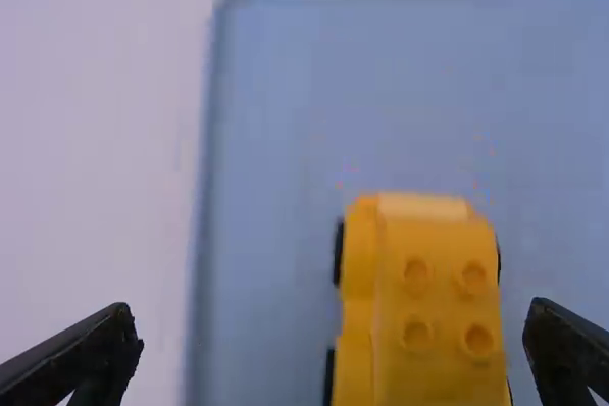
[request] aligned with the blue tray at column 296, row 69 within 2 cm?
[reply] No.
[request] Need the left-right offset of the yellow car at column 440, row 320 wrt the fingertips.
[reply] 2.7 cm right.
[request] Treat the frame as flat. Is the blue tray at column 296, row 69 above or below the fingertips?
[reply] Above.
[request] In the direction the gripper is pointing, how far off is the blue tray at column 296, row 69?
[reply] 14.1 cm.
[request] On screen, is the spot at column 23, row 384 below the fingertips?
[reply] Yes.
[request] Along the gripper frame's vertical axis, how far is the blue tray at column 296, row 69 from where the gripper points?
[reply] 3.2 cm up.
